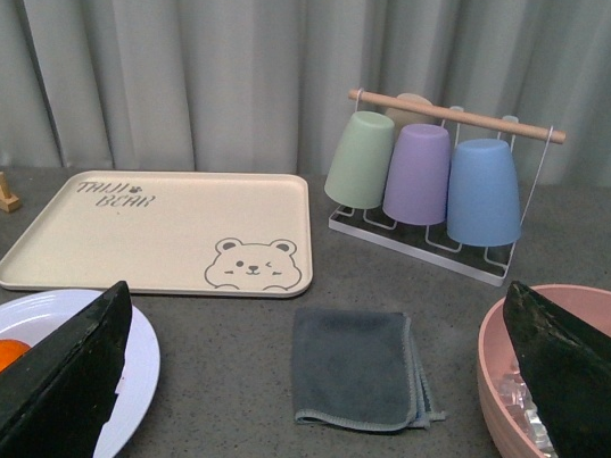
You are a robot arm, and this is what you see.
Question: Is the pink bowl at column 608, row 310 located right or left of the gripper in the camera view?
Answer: Right

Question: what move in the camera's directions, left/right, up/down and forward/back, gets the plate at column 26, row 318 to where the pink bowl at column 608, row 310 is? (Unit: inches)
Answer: 21.1 inches to the right, then 1.0 inches up, then 2.5 inches back

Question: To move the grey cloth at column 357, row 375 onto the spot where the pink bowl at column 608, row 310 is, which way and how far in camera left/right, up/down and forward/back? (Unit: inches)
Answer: 8.3 inches to the right, then 2.7 inches up, then 1.2 inches back

